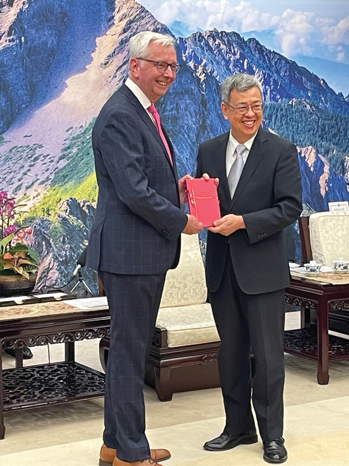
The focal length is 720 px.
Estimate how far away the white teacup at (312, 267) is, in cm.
481.6
